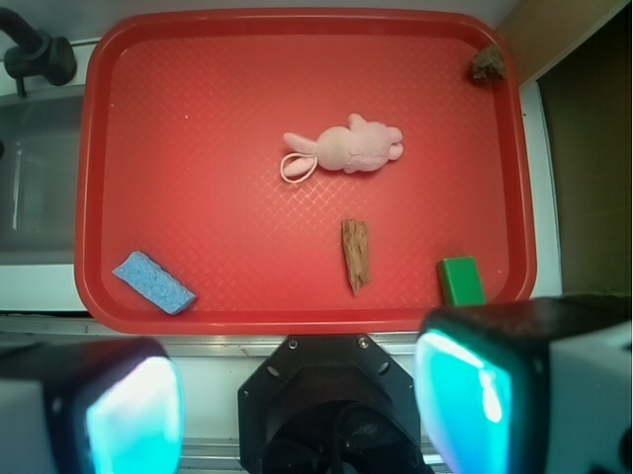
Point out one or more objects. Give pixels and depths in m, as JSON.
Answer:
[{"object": "rock", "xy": [486, 63], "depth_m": 0.289}]

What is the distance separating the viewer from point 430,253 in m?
0.298

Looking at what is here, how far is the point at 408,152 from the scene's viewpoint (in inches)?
12.06

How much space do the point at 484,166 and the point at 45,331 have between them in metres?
0.444

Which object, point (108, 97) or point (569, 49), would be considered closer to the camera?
point (569, 49)

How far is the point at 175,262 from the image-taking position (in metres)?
0.292

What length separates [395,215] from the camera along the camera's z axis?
0.300 metres

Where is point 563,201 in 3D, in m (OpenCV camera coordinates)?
(0.258, -0.039, 0.303)

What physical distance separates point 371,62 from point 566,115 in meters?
0.196

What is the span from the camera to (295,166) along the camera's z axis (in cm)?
28.2

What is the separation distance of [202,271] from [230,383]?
103mm

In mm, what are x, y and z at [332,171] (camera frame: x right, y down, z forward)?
(30, -65, 302)

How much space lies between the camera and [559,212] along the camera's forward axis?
30.7 cm

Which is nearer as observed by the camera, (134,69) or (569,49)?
(569,49)

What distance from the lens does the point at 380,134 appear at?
0.887 feet

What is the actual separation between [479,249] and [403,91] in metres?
0.168

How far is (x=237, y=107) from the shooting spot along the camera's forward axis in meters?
0.307
